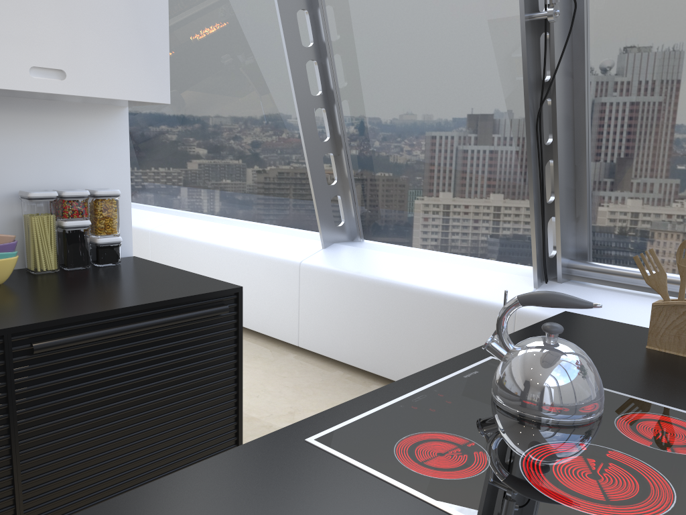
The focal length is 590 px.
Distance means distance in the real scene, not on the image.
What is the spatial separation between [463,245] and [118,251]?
2015mm

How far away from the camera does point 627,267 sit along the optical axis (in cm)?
285

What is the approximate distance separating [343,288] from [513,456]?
2682 millimetres

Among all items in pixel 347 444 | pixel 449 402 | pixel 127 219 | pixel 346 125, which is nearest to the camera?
pixel 347 444

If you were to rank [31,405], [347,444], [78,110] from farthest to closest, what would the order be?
[78,110], [31,405], [347,444]

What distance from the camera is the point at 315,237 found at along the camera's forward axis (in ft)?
14.3

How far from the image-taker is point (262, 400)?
325 centimetres

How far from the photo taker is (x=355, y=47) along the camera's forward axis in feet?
11.8

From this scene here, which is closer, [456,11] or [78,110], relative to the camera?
[78,110]

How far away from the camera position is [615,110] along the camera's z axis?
2.72m

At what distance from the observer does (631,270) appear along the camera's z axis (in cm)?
283

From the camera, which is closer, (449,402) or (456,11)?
(449,402)

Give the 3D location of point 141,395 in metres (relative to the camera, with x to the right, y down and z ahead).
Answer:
(-0.66, 0.45, 1.94)

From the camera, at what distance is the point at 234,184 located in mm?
5001

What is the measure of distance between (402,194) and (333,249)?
599 millimetres

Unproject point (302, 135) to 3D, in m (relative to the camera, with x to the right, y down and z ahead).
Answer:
(-0.26, -0.77, 3.75)

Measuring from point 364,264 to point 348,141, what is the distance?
852 millimetres

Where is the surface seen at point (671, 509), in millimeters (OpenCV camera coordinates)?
(473, 362, 856)

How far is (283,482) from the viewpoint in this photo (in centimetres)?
90

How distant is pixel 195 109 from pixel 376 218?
78.2 inches

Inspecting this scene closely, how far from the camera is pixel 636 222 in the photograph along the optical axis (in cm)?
285

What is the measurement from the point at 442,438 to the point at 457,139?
2545 mm

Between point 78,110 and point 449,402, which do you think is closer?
point 449,402
